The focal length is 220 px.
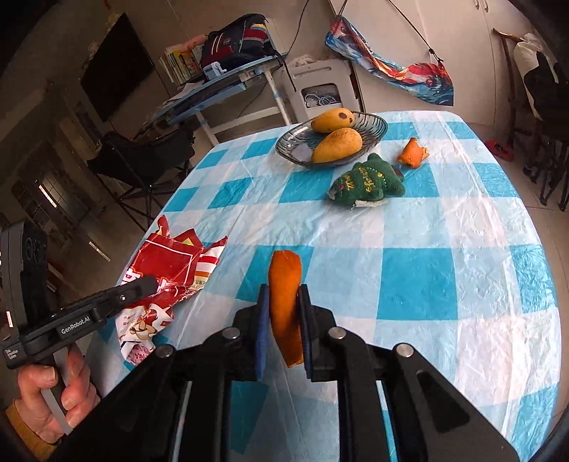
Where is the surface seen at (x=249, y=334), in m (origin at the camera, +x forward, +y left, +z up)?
(0.078, 0.013, -0.037)

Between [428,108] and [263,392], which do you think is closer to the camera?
[263,392]

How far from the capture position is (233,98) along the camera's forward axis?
1.248 m

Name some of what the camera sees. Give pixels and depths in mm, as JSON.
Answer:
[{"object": "oval dish", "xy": [295, 149], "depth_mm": 287}, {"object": "green knitted toy", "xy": [366, 184], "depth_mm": 170}]

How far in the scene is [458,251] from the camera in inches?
4.75

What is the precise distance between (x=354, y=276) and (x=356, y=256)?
17 millimetres

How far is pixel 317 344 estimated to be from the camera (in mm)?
72

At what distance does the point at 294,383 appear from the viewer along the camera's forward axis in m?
0.112

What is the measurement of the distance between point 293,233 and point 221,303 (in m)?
0.087

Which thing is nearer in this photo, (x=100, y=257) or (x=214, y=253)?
(x=214, y=253)

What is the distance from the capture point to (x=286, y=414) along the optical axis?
0.099 metres

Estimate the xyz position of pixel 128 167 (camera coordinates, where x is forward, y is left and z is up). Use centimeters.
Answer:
(76.6, 70.6, 32.0)

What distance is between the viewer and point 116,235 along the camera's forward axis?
1.709 m

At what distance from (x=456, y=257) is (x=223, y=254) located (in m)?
0.203

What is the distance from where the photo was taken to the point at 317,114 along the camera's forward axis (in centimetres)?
103.9

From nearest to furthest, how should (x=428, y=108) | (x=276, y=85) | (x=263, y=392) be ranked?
(x=263, y=392) < (x=428, y=108) < (x=276, y=85)

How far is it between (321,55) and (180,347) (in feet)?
4.288

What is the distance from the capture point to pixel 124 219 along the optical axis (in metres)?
1.775
